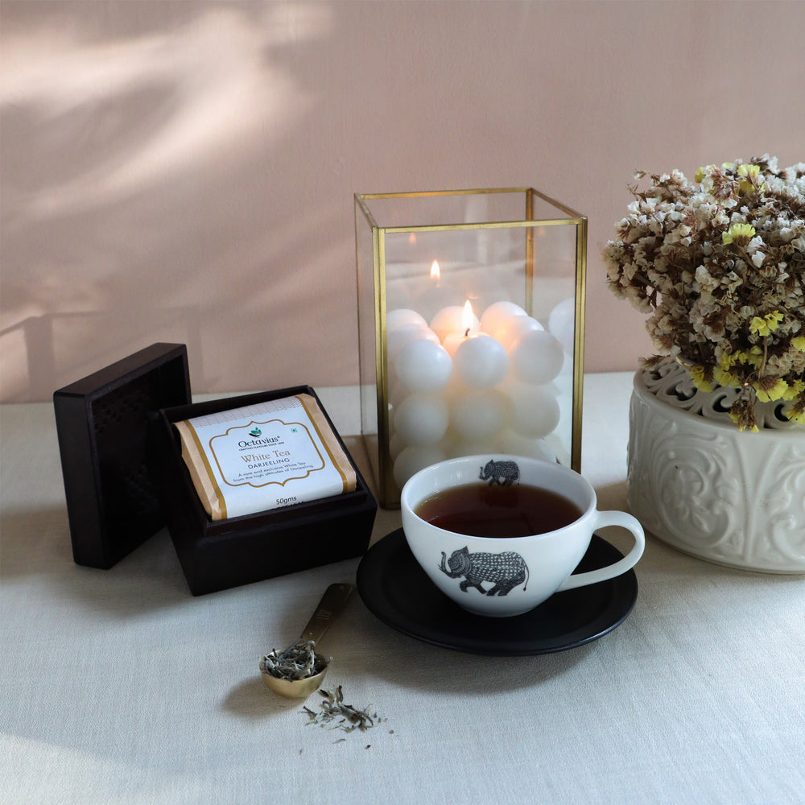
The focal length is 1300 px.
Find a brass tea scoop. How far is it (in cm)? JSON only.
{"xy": [303, 652], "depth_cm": 66.4}
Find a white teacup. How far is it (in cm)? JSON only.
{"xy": [509, 557], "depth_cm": 64.4}
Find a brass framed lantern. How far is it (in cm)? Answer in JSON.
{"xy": [468, 328], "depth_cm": 79.6}
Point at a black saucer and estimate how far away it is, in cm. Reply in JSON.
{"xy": [480, 632], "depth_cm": 66.4}
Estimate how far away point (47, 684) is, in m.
0.66
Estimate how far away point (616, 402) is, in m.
1.02
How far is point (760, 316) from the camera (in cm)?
66.8
